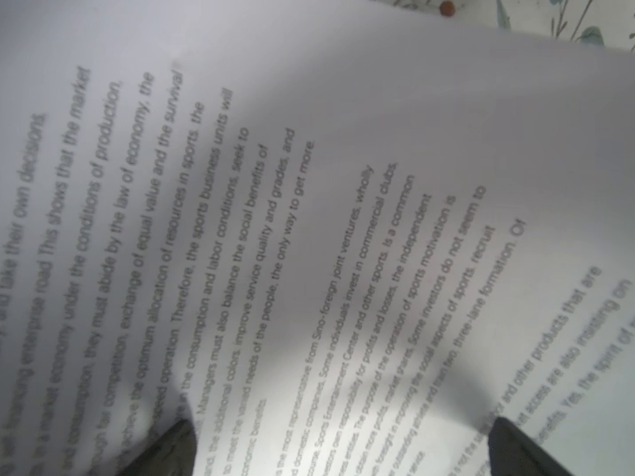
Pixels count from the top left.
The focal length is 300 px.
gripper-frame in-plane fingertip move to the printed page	0.0 cm right, 5.7 cm up
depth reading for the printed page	8.8 cm
